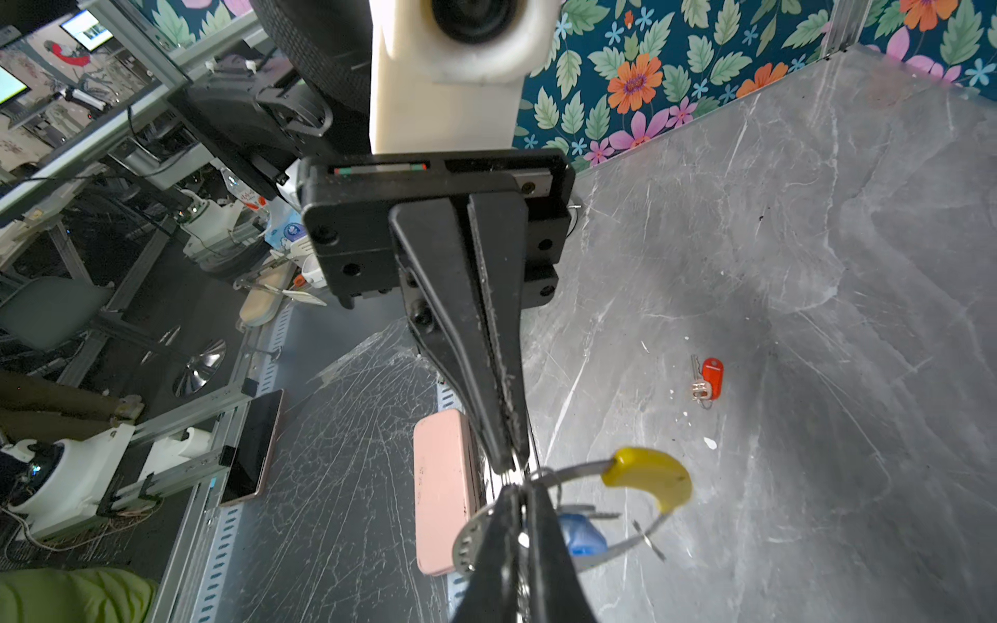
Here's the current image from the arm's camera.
<question>For alignment with the red-tagged key, is a left correction of the hand required?
(1) Yes
(2) No</question>
<answer>(2) No</answer>
<question>How deep is the yellow segment relative to the fingertips, in the gripper's pointing direction?
(1) 0.030 m
(2) 0.015 m</question>
<answer>(1) 0.030 m</answer>
<question>How far forward must the end effector still travel before its fingertips come level with the red-tagged key?
(1) 0.270 m
(2) 0.097 m
(3) 0.162 m
(4) 0.058 m</question>
<answer>(1) 0.270 m</answer>
<question>Measure the sideways offset of the yellow segment from the jaws.
(1) left: 0.056 m
(2) right: 0.056 m</question>
<answer>(2) right: 0.056 m</answer>
